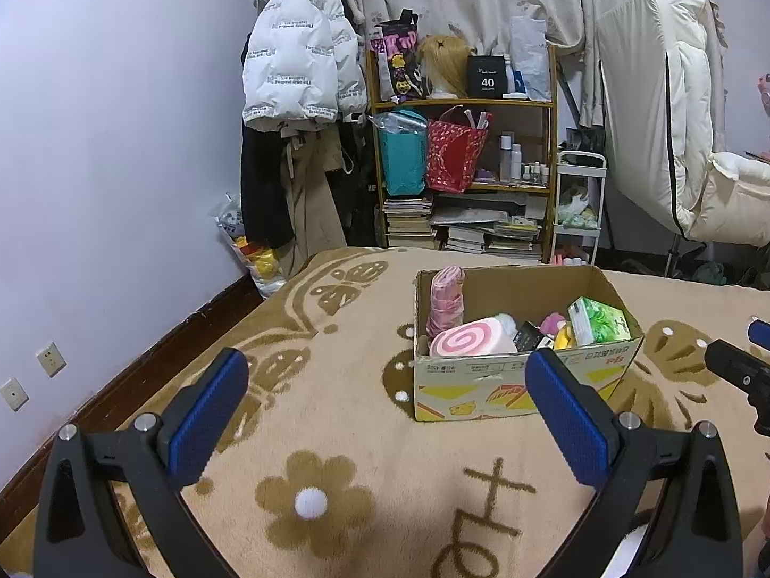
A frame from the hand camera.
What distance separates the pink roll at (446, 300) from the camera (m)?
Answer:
~0.325 metres.
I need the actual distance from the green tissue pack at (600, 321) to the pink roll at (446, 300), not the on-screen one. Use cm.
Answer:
~16.2 centimetres.
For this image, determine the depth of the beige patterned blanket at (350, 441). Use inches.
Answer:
~12.3 inches.
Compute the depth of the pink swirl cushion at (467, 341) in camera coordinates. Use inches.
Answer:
~11.9 inches.
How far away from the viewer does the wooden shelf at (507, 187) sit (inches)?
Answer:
~45.6 inches.
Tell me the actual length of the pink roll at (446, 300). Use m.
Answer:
~0.070 metres.
